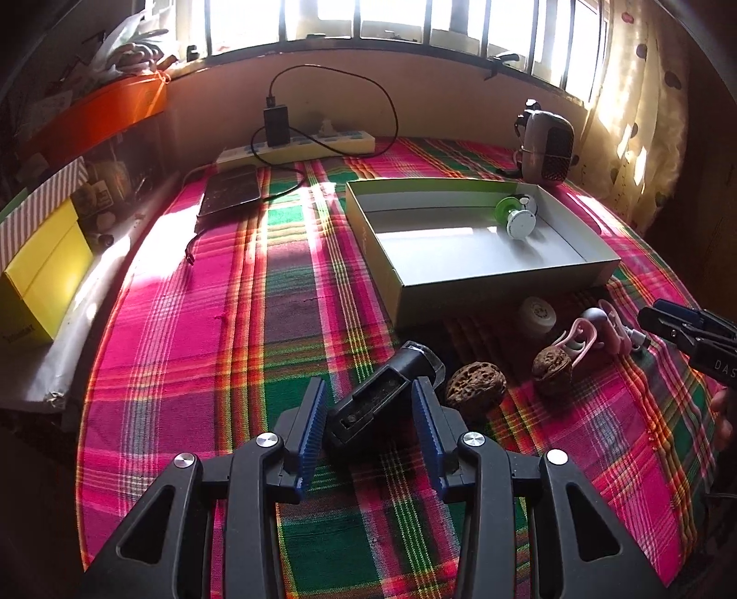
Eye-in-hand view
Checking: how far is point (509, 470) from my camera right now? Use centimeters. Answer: It's 6.1 cm away.
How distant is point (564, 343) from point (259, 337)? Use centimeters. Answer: About 19.6 cm apart.
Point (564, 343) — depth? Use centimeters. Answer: Maybe 15.2 cm.
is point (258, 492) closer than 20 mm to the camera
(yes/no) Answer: No.
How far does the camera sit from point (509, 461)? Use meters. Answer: 0.066 m or so.
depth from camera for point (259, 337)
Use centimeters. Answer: Somewhere near 16.8 cm.
